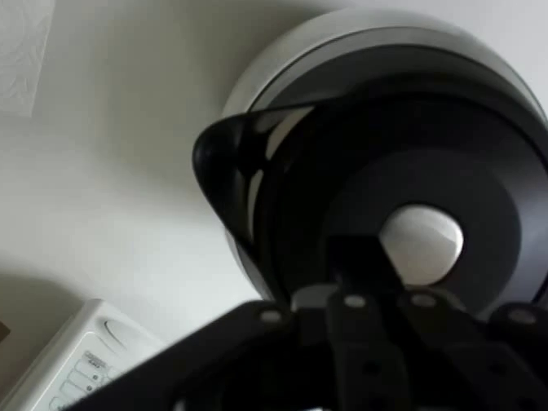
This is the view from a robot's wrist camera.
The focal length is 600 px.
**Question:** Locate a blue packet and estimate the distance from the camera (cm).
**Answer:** This image doesn't seem to have a blue packet in it.

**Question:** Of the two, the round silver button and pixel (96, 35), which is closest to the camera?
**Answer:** The round silver button is in front.

